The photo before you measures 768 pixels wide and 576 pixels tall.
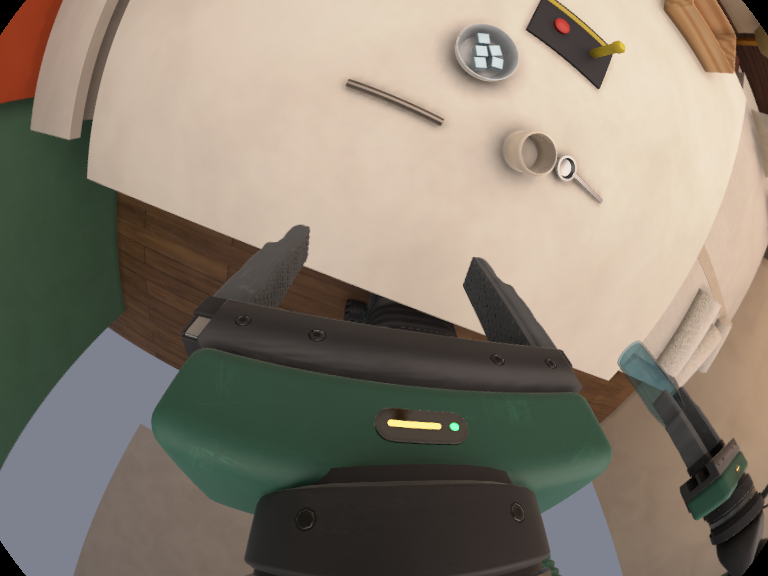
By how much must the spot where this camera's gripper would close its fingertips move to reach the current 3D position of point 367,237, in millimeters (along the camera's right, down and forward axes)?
(-36, -78, 351)

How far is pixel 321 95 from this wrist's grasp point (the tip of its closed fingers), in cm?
40.2

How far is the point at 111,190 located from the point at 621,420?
5.05 metres

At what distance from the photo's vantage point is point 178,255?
136.1 centimetres

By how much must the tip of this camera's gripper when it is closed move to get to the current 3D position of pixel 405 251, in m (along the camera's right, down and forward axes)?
(0.039, -0.052, 0.365)

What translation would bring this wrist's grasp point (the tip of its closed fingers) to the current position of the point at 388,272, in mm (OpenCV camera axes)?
(5, -11, 388)

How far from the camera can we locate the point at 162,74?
33.3cm

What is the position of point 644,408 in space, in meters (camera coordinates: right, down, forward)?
(2.863, 1.324, 1.870)

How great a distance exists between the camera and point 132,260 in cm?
136.8

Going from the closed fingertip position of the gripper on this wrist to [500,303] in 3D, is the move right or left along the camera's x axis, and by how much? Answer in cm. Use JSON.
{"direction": "right", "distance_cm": 5.6}

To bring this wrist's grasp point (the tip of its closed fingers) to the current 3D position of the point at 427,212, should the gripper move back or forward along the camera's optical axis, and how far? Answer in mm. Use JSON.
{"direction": "forward", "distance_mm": 325}

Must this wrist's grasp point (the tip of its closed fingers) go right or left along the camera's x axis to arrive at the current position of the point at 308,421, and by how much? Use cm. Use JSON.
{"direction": "left", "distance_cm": 1.8}

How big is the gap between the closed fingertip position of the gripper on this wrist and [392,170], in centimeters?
34.5

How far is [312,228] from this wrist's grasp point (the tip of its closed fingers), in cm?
38.3

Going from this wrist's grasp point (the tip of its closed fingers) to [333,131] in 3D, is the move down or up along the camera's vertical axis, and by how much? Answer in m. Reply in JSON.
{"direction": "up", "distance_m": 0.258}

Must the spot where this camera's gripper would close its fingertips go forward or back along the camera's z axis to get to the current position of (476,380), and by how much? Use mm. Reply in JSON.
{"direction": "back", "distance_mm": 120}

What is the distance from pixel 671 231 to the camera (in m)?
0.49

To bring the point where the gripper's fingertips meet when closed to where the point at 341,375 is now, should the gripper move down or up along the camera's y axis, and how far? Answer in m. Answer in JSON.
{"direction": "down", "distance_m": 0.041}

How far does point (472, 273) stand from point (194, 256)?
1683mm

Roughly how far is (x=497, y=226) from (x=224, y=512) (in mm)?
4249
